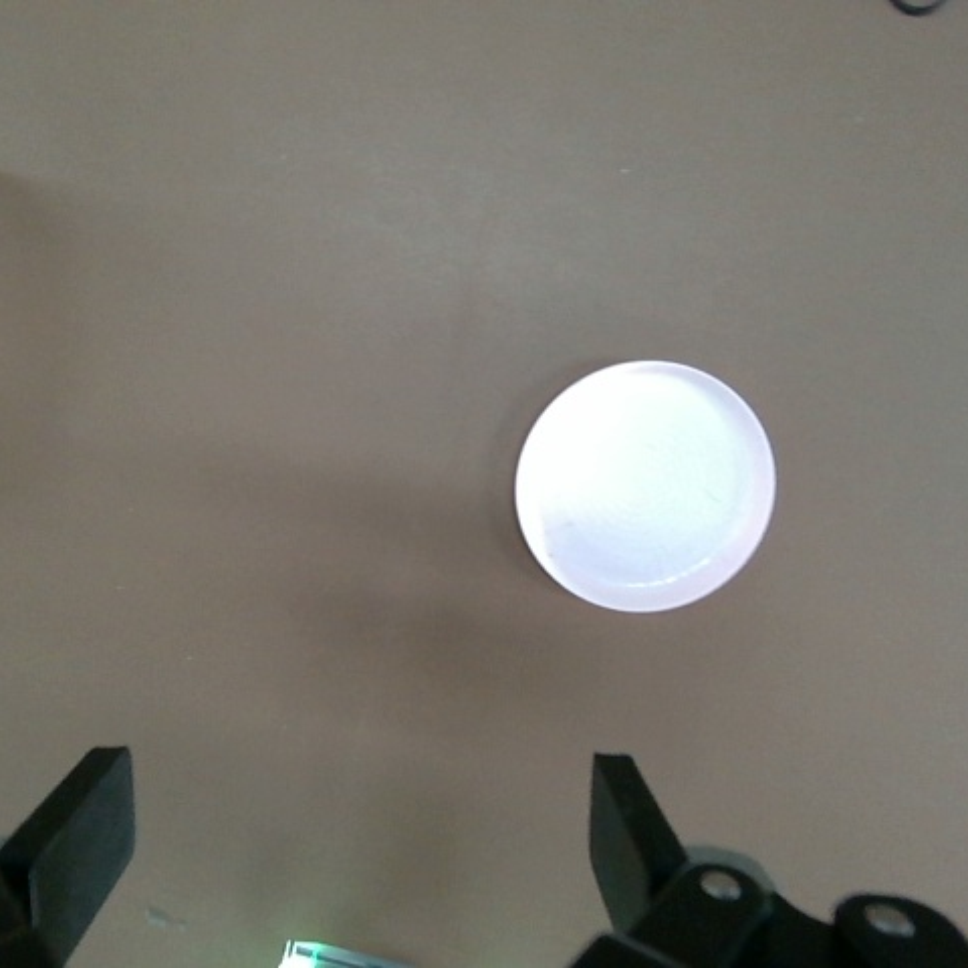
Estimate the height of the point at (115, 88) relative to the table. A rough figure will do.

~0 millimetres

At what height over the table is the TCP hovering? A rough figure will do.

~429 millimetres

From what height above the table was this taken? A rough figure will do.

~578 millimetres

